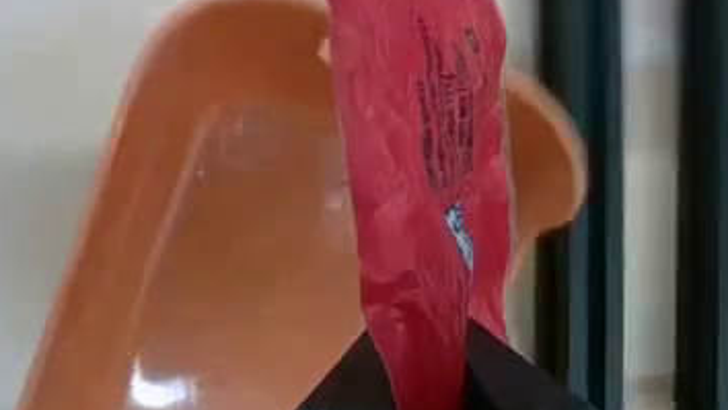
Which is nearer to the camera, would you say: the surface at x=478, y=192 or the surface at x=558, y=328?
A. the surface at x=478, y=192 B. the surface at x=558, y=328
A

From where this photo was taken, how far away is the surface at x=278, y=149?
A. 420 mm B. 199 mm
B

Tell me how far into the scene the surface at x=572, y=101 sits, measured from the camera.
A. 208 mm B. 344 mm
A

